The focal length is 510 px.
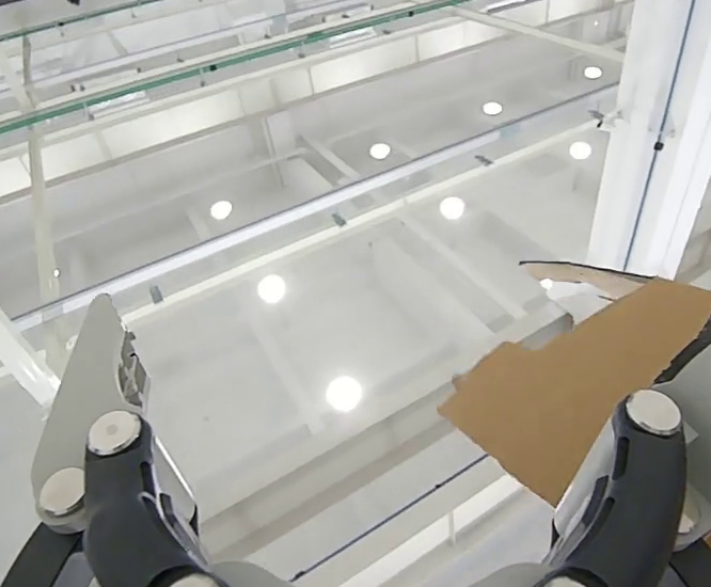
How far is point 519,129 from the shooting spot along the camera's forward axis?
15.709ft

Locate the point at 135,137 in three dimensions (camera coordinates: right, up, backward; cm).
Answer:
(-198.4, 134.0, -458.4)

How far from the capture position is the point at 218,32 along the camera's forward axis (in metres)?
4.368

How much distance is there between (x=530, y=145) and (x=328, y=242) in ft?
7.094

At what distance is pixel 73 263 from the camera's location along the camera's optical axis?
14.765ft

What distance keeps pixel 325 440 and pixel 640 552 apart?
3733mm

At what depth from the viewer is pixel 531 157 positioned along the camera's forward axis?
472.2cm

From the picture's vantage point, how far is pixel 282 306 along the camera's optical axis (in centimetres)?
421.7

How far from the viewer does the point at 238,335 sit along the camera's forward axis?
13.569 feet

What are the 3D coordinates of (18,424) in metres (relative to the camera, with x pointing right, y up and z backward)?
(-2.581, -1.004, -4.089)

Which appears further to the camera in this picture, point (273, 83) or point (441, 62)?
point (441, 62)

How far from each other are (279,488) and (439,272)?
1996 millimetres

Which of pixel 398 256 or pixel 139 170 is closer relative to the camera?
pixel 398 256

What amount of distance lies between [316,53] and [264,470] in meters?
3.598

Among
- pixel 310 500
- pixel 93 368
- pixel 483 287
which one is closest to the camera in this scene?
pixel 93 368

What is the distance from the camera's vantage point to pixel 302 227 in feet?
14.516

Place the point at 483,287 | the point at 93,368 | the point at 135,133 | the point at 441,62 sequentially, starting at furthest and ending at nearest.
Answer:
the point at 441,62 > the point at 135,133 > the point at 483,287 > the point at 93,368

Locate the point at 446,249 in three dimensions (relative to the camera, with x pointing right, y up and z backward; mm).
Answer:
(691, 336, -4332)

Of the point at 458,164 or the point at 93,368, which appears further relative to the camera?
the point at 458,164

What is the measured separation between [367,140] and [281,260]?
1538 millimetres

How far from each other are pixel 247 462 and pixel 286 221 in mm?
1826

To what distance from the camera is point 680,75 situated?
3314 mm

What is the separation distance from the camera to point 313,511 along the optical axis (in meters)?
3.496
